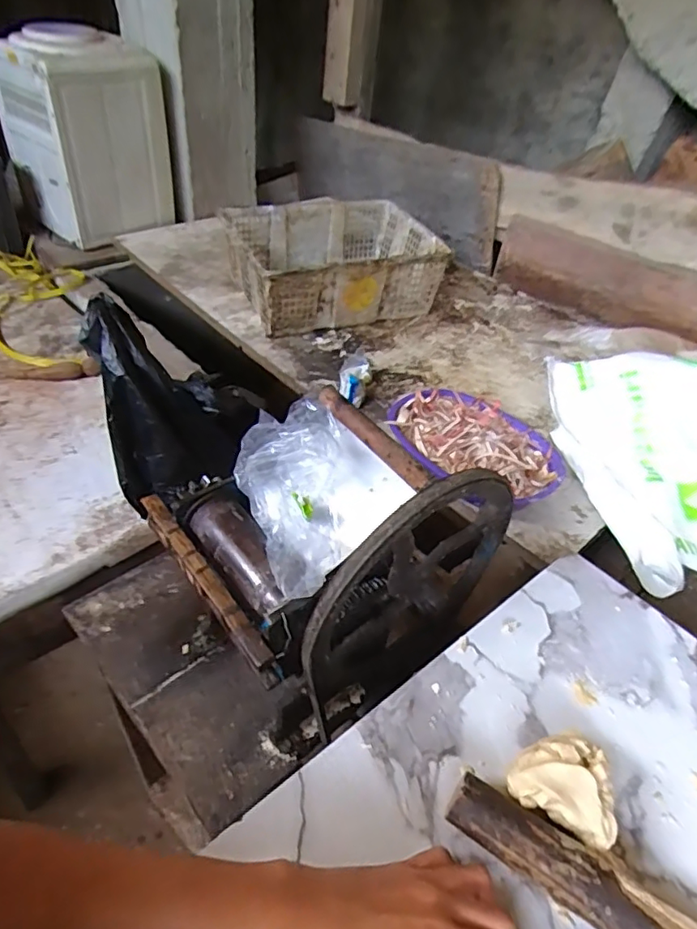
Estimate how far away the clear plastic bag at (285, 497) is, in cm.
56.5
